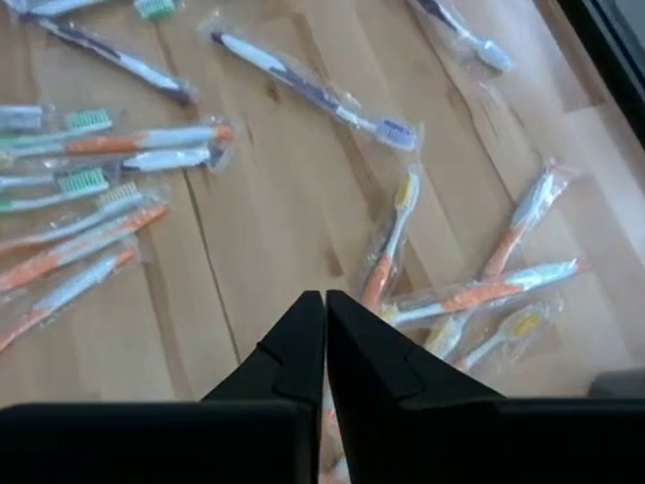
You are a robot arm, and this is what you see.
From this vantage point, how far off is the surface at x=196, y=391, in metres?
About 0.28 metres from the camera.

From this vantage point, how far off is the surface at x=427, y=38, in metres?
About 0.38 metres from the camera.

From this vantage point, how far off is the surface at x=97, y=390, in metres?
About 0.27 metres from the camera.

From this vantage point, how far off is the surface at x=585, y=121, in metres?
About 0.37 metres from the camera.

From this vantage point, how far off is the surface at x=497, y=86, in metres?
About 0.37 metres from the camera.

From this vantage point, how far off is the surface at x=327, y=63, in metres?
About 0.36 metres from the camera.

